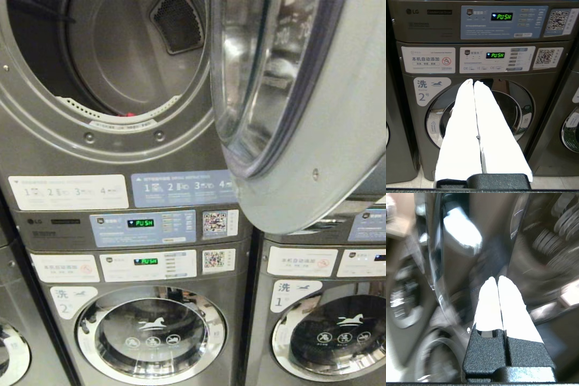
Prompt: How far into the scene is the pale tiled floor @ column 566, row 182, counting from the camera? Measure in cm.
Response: 131.6 centimetres

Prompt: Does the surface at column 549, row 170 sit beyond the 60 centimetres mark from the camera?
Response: Yes

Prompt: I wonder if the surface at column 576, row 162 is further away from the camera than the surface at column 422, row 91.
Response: Yes

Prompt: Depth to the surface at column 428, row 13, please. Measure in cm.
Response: 52.5 centimetres

